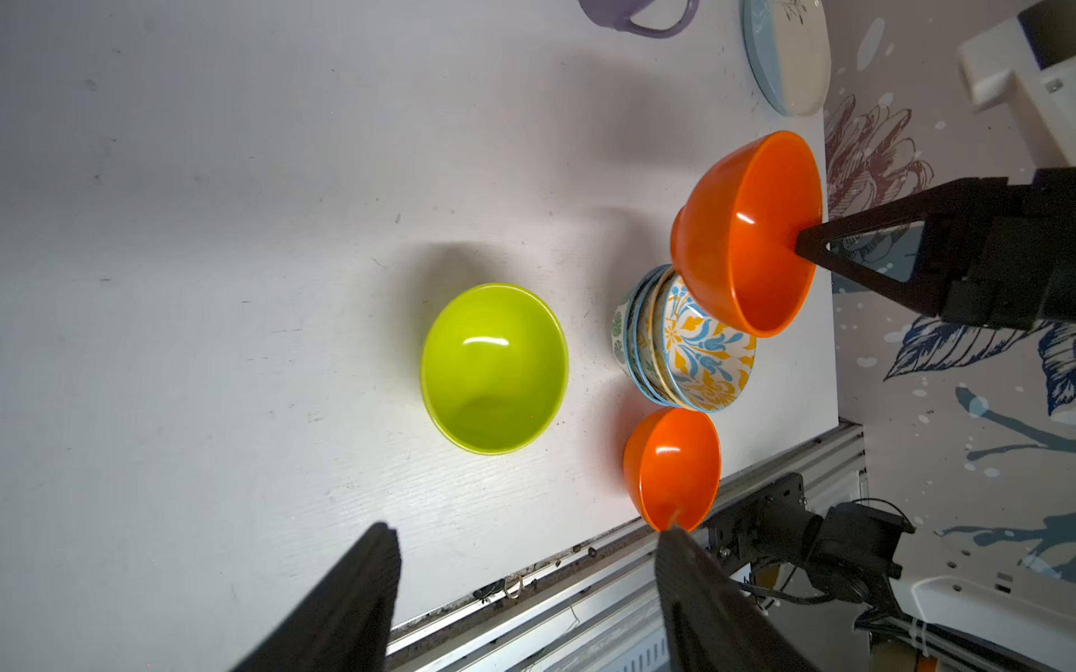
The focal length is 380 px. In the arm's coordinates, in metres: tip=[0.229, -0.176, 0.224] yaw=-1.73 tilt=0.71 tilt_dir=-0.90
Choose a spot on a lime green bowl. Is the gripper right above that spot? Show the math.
Lime green bowl: pixel (495, 351)
Spot straight below the gripper: (386, 411)
Offset right in the image ≈ 0.080 m
Offset up in the image ≈ 0.040 m
Image right, in the arm's axes = (cos(yaw), sin(yaw)) = (cos(-1.73), sin(-1.73)) = (-0.159, -0.987)
Image up, in the arm's axes = (-sin(yaw), cos(yaw)) = (0.987, -0.159)
Move = offset right × image right + offset up × image up = 0.080 × (-0.159, -0.987) + 0.040 × (0.987, -0.159) = (0.027, -0.085) m
Target = tip + move = (0.229, -0.176) + (0.027, -0.085) = (0.256, -0.261) m
Distance to move = √(0.027² + (-0.085)²) = 0.089 m
Lined up (within 0.02 m)? 0.089 ≥ 0.02, so no
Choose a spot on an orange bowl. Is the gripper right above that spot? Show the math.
Orange bowl: pixel (756, 197)
Spot straight below the gripper: (386, 411)
Offset right in the image ≈ 0.208 m
Offset up in the image ≈ 0.138 m
Image right, in the arm's axes = (cos(yaw), sin(yaw)) = (cos(-1.73), sin(-1.73)) = (-0.159, -0.987)
Image up, in the arm's axes = (-sin(yaw), cos(yaw)) = (0.987, -0.159)
Move = offset right × image right + offset up × image up = 0.208 × (-0.159, -0.987) + 0.138 × (0.987, -0.159) = (0.103, -0.227) m
Target = tip + move = (0.229, -0.176) + (0.103, -0.227) = (0.332, -0.403) m
Distance to move = √(0.103² + (-0.227)²) = 0.249 m
Lined up (within 0.02 m)? 0.249 ≥ 0.02, so no
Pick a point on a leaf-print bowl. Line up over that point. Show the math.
Leaf-print bowl: pixel (708, 353)
Spot straight below the gripper: (386, 411)
Offset right in the image ≈ 0.277 m
Offset up in the image ≈ 0.036 m
Image right, in the arm's axes = (cos(yaw), sin(yaw)) = (cos(-1.73), sin(-1.73)) = (-0.159, -0.987)
Image up, in the arm's axes = (-sin(yaw), cos(yaw)) = (0.987, -0.159)
Move = offset right × image right + offset up × image up = 0.277 × (-0.159, -0.987) + 0.036 × (0.987, -0.159) = (-0.009, -0.279) m
Target = tip + move = (0.229, -0.176) + (-0.009, -0.279) = (0.220, -0.455) m
Distance to move = √((-0.009)² + (-0.279)²) = 0.279 m
Lined up before the move (within 0.02 m)? 0.279 ≥ 0.02, so no
